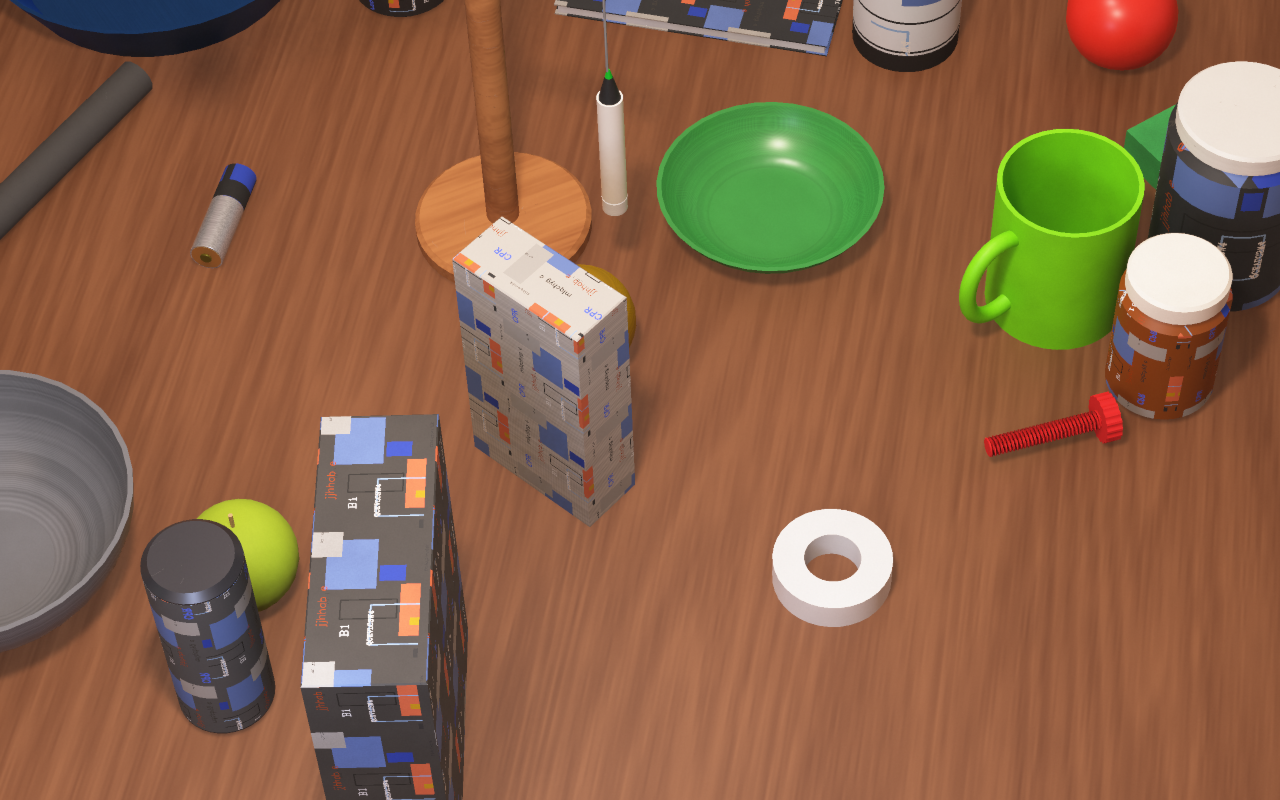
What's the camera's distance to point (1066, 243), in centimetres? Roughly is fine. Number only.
159
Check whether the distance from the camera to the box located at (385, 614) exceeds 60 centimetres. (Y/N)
Y
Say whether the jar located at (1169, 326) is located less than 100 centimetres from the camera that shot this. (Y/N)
N
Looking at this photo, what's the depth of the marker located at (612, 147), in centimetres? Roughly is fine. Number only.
160
